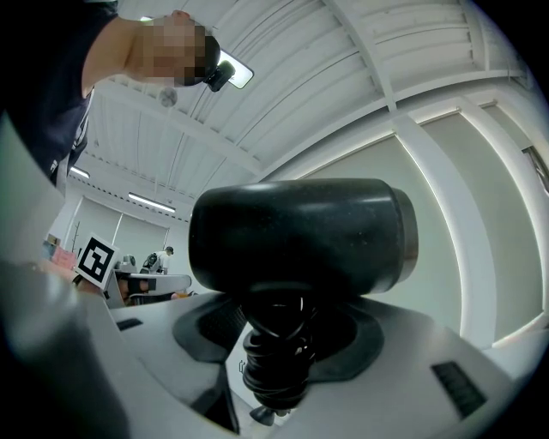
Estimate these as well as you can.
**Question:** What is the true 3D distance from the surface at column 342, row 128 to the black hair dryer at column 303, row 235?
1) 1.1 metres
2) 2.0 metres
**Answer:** 2

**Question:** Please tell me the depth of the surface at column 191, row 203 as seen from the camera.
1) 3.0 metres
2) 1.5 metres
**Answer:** 1

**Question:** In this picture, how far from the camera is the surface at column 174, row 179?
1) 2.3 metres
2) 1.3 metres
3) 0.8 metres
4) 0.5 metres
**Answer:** 1

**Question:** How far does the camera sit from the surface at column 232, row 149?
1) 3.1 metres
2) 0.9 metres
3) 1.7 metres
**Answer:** 3

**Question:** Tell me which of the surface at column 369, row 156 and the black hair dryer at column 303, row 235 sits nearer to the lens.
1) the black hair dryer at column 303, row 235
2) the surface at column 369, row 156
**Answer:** 1

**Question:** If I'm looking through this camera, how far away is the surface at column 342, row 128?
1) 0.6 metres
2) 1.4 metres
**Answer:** 2

